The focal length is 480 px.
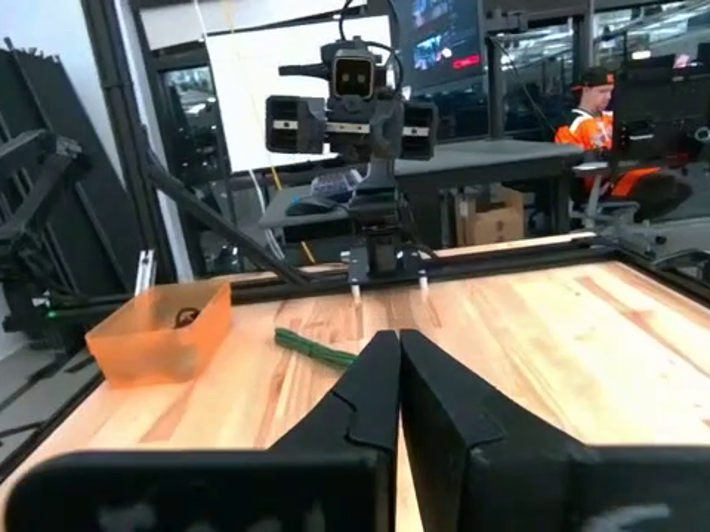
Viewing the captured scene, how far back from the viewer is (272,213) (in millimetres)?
1180

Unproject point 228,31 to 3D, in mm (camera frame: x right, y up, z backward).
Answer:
(-766, 1422, -2917)

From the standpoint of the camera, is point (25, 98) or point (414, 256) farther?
point (25, 98)

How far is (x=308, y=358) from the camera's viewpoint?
0.560 m

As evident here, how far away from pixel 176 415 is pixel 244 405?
6.7cm

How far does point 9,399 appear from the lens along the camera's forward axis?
7.539ft

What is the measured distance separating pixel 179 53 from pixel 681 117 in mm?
3004

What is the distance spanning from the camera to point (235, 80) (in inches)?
118.12

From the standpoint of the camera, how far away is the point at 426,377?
0.080 meters

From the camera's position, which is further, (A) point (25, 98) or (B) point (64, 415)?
(A) point (25, 98)

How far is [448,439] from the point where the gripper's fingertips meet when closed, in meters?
0.043

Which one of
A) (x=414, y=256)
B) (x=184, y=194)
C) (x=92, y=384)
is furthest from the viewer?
(x=414, y=256)

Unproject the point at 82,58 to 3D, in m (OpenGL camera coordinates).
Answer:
(-1.699, 1.293, -2.990)

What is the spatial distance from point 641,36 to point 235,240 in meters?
3.804

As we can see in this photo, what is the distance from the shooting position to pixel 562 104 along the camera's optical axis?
3.481 metres

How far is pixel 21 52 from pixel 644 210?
374.8 cm

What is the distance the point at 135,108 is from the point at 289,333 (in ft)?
1.334

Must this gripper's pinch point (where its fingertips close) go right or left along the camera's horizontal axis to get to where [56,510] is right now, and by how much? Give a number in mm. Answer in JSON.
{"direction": "left", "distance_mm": 34}

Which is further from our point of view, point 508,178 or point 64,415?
point 508,178

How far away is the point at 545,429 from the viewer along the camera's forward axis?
0.062 meters

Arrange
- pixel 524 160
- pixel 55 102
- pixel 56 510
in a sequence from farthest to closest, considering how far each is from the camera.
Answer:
pixel 55 102, pixel 524 160, pixel 56 510

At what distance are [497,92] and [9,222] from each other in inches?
50.71

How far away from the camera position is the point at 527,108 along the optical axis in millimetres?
3489

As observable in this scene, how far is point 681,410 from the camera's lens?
38.6 centimetres

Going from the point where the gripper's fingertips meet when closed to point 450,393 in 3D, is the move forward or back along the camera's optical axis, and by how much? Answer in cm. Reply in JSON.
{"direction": "back", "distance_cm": 3.6}

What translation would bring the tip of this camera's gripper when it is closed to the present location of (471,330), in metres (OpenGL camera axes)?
(0.127, -0.058, -0.466)

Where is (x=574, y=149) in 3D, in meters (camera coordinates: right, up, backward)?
(0.506, 0.267, -1.101)
